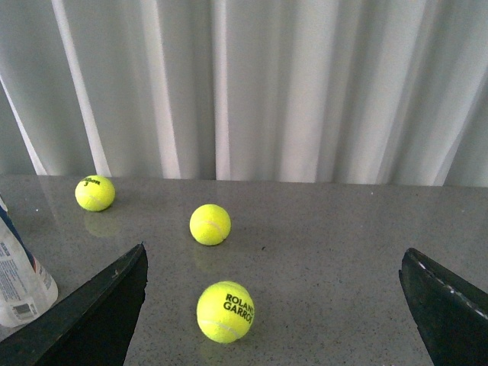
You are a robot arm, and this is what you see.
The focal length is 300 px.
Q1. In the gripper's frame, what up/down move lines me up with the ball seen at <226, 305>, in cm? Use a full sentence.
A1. The gripper's vertical error to the ball seen at <226, 305>, expressed in its own frame, is 21.0cm down.

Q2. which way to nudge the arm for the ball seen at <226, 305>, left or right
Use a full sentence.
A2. For alignment with the ball seen at <226, 305>, the direction of travel is left.

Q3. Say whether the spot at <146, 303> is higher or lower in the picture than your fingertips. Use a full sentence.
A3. The spot at <146, 303> is lower in the picture.

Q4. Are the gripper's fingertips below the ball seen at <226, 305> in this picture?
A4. No.

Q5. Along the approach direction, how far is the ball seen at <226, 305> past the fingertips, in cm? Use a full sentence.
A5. In the gripper's forward direction, the gap from the tips to the ball seen at <226, 305> measures 14.7cm.

